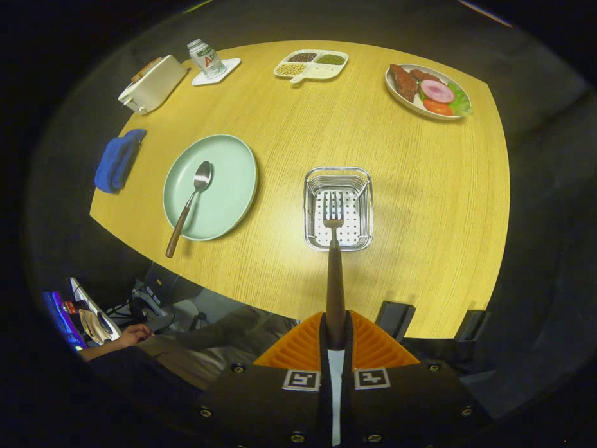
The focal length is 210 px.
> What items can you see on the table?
Green plate, spoon, metal basket, divided dish, plate of food, toaster, bottle, blue item.
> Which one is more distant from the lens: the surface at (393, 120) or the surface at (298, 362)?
surface at (393, 120)
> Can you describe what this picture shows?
My gripper is holding a fork over a metal basket on a wooden table, with a green plate and spoon, a toaster, a blue cloth-like item, a bottle, a divided dish and a plate of food around it.
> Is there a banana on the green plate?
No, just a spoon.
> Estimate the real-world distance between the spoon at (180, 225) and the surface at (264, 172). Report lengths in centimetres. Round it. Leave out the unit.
18
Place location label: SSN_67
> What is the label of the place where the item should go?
The item should go to the place labelled SSN_67.
